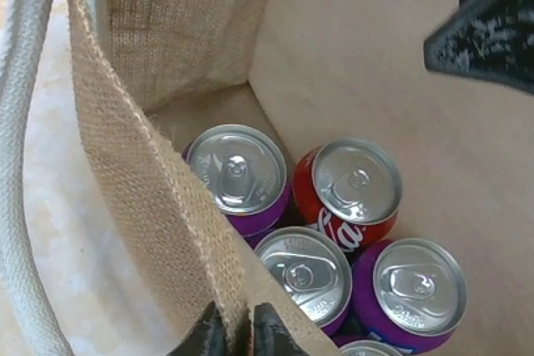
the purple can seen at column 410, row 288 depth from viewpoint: 265 mm
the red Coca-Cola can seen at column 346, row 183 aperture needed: 60 mm
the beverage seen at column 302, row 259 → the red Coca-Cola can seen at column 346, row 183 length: 53 mm
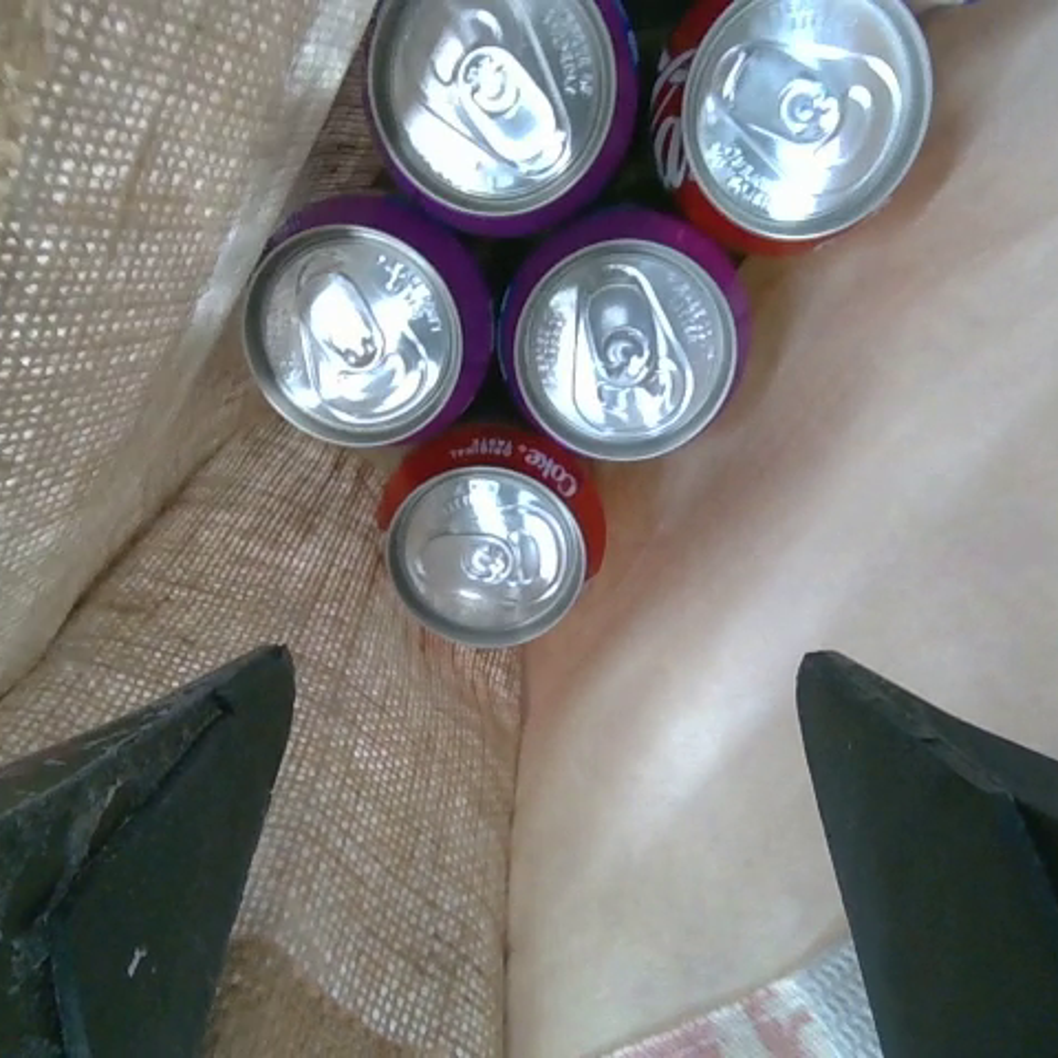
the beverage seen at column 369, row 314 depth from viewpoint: 210 mm
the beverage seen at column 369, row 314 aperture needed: 61 mm
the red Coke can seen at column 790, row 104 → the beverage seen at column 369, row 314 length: 107 mm
